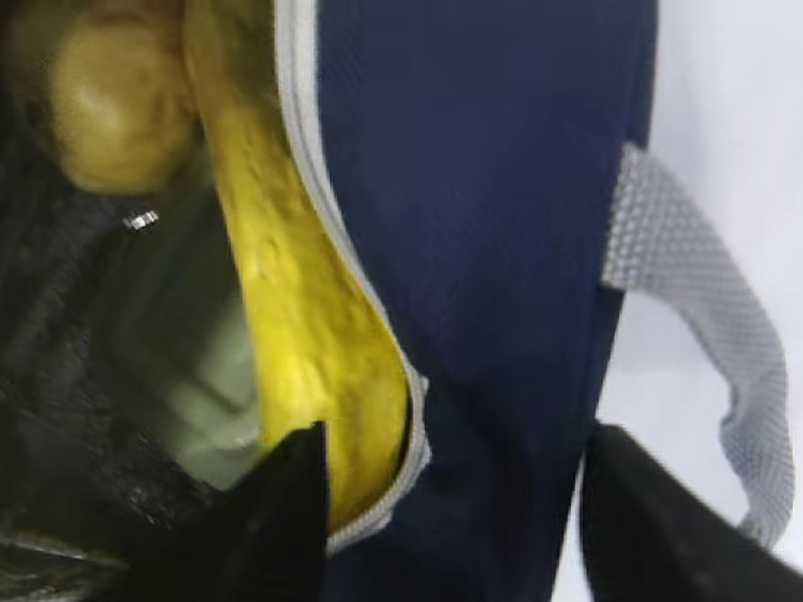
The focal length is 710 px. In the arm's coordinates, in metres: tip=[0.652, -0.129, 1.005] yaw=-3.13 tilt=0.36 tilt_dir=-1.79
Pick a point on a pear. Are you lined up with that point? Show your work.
Pear: at (114, 103)
Spot straight below the gripper: (407, 349)
Gap right in the picture ≈ -0.090 m
Gap up in the picture ≈ 0.084 m
Picture right, in the arm's axes = (cos(yaw), sin(yaw)) = (cos(-3.13), sin(-3.13)) = (-1.000, -0.012)
Picture up, in the arm's axes = (-sin(yaw), cos(yaw)) = (0.012, -1.000)
Move = gap right × picture right + gap up × picture up = -0.090 × (-1.000, -0.012) + 0.084 × (0.012, -1.000) = (0.091, -0.083) m
New position = tip + move = (0.652, -0.129) + (0.091, -0.083) = (0.743, -0.212) m
Length of the move = √(0.091² + (-0.083)²) = 0.123 m
Lined up (within 0.02 m)? 0.123 ≥ 0.02, so no
